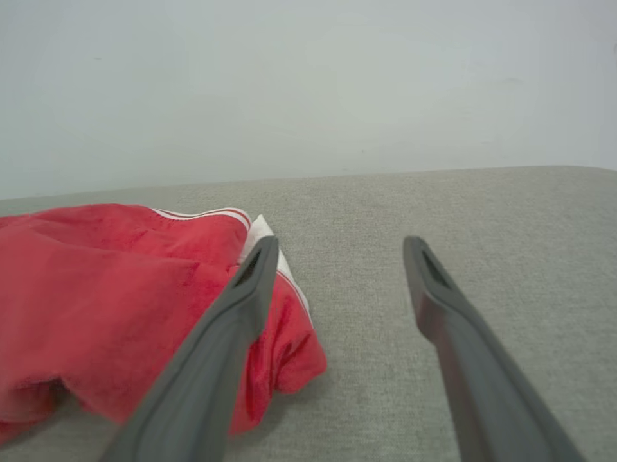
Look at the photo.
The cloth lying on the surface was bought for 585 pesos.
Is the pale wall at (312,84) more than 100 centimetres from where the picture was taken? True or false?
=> False
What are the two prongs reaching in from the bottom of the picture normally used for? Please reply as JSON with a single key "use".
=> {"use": "gripping and picking up objects"}
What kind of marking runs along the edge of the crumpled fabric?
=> thin white piping
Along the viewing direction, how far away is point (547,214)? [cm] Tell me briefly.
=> Looks like 26.7 centimetres.
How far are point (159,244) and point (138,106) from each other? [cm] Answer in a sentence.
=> I'd say 45.2 centimetres.
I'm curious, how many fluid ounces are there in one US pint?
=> 16 fluid ounces
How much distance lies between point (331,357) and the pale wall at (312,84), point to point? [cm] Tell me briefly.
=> About 43.8 centimetres apart.
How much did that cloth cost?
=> 585 pesos
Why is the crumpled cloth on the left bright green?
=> It isn't green; the crumpled cloth on the left is red.
